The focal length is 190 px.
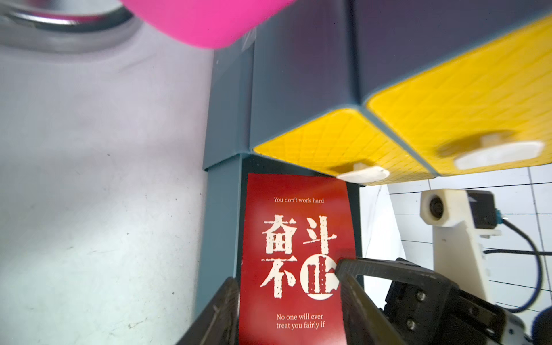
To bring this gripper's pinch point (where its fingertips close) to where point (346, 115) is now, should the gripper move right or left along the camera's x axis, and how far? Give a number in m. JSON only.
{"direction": "right", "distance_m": 0.026}

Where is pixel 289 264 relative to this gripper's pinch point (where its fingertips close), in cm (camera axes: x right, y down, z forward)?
(0.4, 2.1, 6.6)

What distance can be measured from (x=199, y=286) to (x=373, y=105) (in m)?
0.17

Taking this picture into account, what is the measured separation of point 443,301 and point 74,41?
306mm

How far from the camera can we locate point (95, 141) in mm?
131

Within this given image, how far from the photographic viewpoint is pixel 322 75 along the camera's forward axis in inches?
3.37

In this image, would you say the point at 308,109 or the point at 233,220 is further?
the point at 233,220

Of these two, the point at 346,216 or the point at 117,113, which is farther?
the point at 346,216

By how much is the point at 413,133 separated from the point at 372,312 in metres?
0.08

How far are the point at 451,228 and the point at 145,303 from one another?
25.3 centimetres

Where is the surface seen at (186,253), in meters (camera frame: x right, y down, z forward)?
(-0.081, 0.063, 0.160)

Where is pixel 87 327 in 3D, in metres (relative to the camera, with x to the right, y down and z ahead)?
(-0.119, 0.087, 0.117)

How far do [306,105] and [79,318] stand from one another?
0.17 meters

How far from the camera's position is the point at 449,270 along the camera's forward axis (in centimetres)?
17.2

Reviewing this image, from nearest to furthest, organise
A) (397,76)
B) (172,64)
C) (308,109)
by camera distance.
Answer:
(397,76) < (308,109) < (172,64)

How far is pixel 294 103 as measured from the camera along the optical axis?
0.10 m

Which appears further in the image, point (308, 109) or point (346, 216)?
point (346, 216)

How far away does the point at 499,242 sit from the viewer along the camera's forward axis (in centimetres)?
43.2

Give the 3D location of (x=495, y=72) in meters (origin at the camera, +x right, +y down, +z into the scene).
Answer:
(0.065, -0.029, 0.060)

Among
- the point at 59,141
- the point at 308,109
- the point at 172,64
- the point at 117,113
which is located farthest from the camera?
the point at 172,64

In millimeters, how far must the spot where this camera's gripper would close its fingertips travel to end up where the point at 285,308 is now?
73

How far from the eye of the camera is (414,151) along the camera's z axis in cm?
12.4

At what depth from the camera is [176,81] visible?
175 mm

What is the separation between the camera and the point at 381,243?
0.46 meters

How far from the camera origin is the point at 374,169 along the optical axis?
0.14 m

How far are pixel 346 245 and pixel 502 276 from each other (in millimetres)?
552

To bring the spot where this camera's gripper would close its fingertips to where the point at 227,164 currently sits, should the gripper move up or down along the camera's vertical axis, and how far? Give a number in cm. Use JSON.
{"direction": "up", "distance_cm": 5.6}
